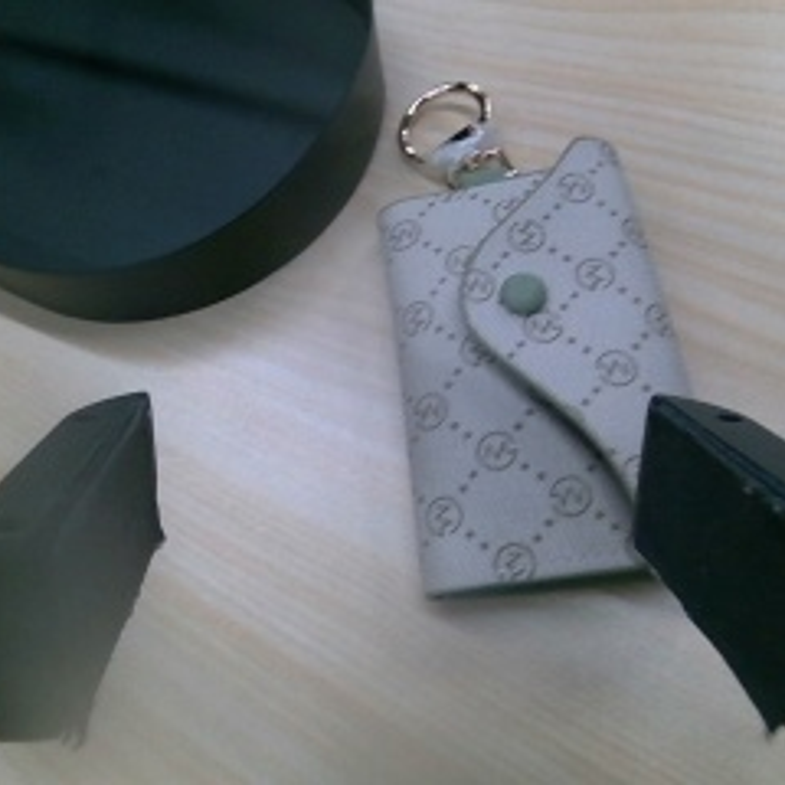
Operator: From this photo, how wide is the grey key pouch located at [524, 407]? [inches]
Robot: To grasp the grey key pouch located at [524, 407], the gripper must open about 2.4 in.
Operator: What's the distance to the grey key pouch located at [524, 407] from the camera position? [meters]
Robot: The depth of the grey key pouch located at [524, 407] is 0.158 m.
